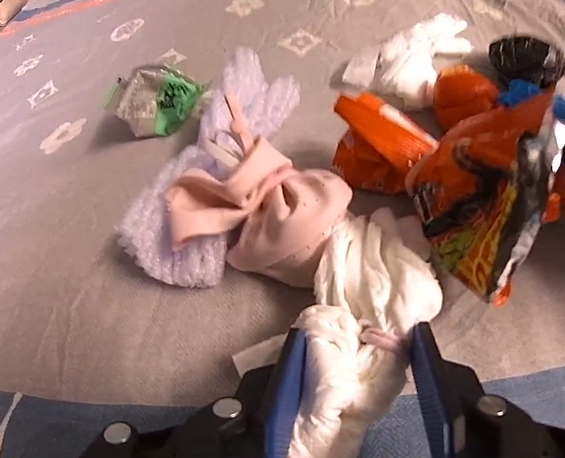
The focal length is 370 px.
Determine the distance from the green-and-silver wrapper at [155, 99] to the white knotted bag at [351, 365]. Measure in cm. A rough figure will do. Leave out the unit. 23
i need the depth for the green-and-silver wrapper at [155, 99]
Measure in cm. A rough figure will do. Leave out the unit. 25
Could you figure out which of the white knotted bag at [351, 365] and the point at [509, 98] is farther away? point at [509, 98]
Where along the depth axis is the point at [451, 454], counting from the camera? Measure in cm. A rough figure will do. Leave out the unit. 6
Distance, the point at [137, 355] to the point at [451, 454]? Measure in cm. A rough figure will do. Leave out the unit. 14
